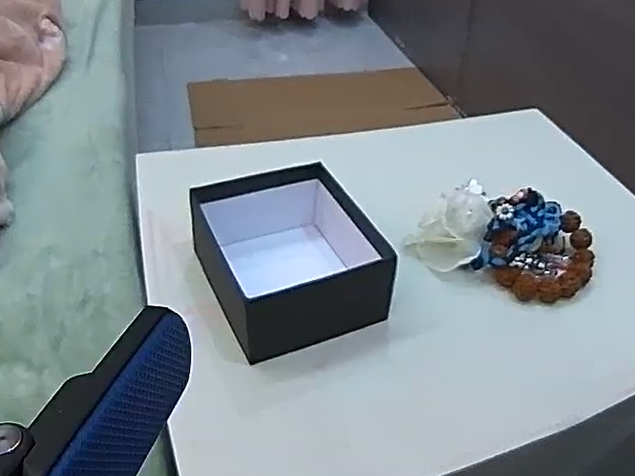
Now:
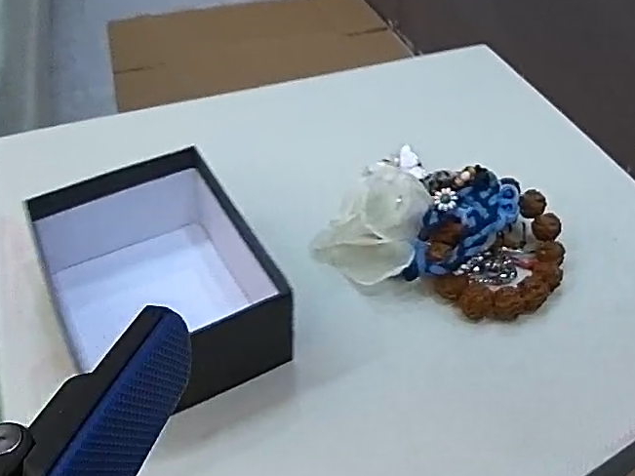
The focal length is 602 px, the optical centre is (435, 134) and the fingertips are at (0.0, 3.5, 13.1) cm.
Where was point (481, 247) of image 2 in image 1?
[531, 246]
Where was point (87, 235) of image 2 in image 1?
[236, 221]
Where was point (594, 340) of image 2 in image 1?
[614, 320]
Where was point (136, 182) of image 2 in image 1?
[273, 185]
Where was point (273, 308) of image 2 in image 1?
[378, 270]
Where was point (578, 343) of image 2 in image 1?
[602, 322]
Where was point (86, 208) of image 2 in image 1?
[237, 199]
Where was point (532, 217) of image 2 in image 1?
[569, 231]
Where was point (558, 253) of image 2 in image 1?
[589, 257]
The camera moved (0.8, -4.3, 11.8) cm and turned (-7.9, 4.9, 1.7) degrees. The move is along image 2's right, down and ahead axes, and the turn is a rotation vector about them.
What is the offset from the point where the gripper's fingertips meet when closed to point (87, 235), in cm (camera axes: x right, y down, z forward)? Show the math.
Match in image 1: (236, 221)
Lens distortion: too large to triangulate
Depth ≈ 29.0 cm
Right of the camera ≈ -19.3 cm
Down from the camera ≈ 5.6 cm
Offset = (right, down, depth) − fingertips = (-19.3, 5.6, 29.0) − (0.0, 3.5, 13.1) = (-19.3, 2.1, 15.9) cm
Would closing now pinch that exact spot? no
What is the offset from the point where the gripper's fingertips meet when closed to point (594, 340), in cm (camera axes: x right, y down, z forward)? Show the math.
Match in image 1: (614, 320)
Lens distortion: significant, but it mostly cancels in the depth
Without the rotation = (614, 320) rotated by (7.9, -4.9, -1.7) degrees = (558, 225)
Shift in y = 225 − 340 = -115 px
Pixels from centre = 225 − 134 = 91 px
Depth = (focal length × move down − pixels from centre × move ahead) / shift = (602 × (-4.3) − 91 × 11.8) / (-115) = (-2588.6 − 1073.8) / (-115) = -3662.4 / (-115) = 31.8 cm
Right of the camera ≈ 9.0 cm
Down from the camera ≈ 11.7 cm
Offset = (right, down, depth) − fingertips = (9.0, 11.7, 31.8) − (0.0, 3.5, 13.1) = (9.0, 8.2, 18.7) cm
Would closing now pinch that exact spot? no
